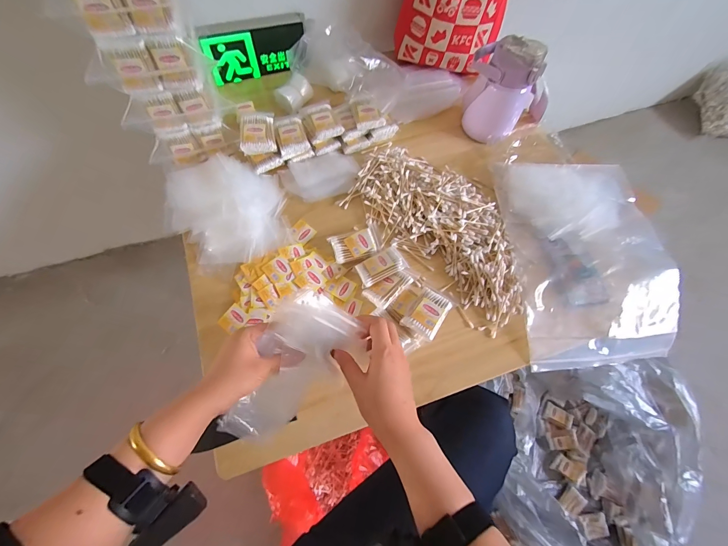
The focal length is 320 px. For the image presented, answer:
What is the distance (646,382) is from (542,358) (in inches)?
27.99

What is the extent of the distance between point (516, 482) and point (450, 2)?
1.033 metres

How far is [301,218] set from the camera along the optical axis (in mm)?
599

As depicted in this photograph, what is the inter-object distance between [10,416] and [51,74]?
3.079 ft

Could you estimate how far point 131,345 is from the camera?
102.1cm

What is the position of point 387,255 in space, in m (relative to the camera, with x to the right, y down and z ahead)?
(0.039, -0.029, 0.550)

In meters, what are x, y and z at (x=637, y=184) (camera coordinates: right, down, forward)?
(0.996, -0.323, 1.180)

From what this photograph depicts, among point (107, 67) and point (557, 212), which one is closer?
point (107, 67)

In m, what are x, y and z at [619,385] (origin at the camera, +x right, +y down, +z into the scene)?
(0.698, 0.307, 0.889)

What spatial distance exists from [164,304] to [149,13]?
85.5 cm

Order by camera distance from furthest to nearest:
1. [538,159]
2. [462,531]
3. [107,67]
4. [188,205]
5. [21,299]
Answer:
1. [21,299]
2. [538,159]
3. [188,205]
4. [107,67]
5. [462,531]

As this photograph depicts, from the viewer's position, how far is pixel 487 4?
0.635 meters

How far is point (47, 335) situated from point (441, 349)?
45.83 inches

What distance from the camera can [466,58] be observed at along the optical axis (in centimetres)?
70.7

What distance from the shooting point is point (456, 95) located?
2.393ft

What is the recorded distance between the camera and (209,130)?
0.592m

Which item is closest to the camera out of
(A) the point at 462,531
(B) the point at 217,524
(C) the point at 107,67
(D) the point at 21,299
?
(A) the point at 462,531

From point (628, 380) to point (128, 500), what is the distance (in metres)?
1.138

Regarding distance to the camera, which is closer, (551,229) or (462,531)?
(462,531)

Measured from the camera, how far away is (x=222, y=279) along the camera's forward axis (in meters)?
0.552

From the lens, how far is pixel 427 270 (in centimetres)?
57.1

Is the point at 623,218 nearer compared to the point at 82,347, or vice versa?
the point at 623,218

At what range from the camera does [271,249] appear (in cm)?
56.1
